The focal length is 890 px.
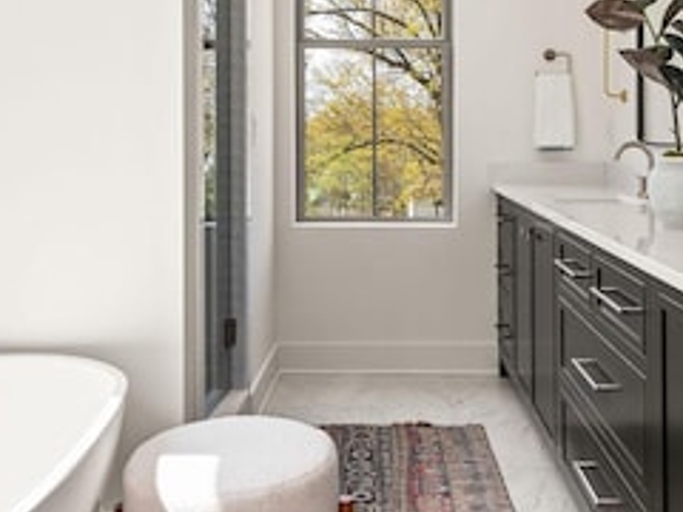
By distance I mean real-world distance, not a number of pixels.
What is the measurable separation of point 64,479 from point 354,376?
8.22ft

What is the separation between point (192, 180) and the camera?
226cm

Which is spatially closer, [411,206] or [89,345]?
[89,345]

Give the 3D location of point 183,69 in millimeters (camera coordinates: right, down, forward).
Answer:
(-392, -467, 2173)

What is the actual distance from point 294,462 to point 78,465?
0.42 meters

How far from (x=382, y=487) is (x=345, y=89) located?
1864 millimetres

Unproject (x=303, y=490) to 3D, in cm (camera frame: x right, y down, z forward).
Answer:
(-7, 44, 180)

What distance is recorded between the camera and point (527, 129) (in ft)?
12.8

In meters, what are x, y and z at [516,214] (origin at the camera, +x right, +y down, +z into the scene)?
(0.67, -0.17, 3.37)

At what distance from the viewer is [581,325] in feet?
7.82

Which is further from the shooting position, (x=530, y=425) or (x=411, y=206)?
(x=411, y=206)

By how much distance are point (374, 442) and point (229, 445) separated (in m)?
1.36

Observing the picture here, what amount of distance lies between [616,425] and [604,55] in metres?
2.11

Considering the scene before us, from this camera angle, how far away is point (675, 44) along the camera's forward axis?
2.29 meters

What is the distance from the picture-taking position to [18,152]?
2222 millimetres

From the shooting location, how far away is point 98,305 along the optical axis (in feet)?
7.44

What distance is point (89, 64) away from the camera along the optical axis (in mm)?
2171

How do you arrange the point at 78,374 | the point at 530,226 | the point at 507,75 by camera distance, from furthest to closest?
the point at 507,75
the point at 530,226
the point at 78,374

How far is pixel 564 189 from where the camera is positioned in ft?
12.3

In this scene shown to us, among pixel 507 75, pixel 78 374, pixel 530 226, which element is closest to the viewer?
pixel 78 374

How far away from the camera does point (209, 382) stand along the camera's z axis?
10.0ft

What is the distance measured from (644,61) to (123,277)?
57.6 inches

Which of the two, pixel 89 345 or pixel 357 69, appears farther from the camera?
pixel 357 69
